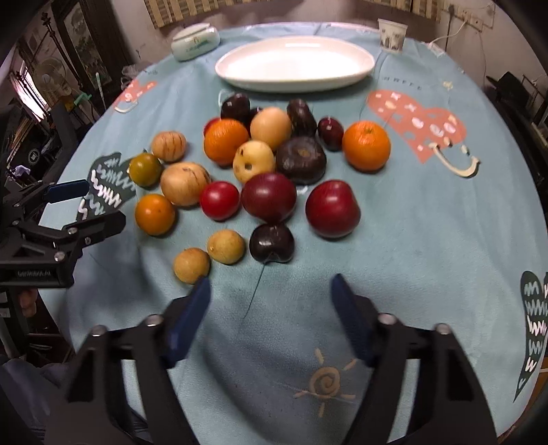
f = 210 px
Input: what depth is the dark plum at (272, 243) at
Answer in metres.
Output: about 0.140 m
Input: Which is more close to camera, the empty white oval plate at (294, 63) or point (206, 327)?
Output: point (206, 327)
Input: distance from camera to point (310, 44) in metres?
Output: about 0.298 m
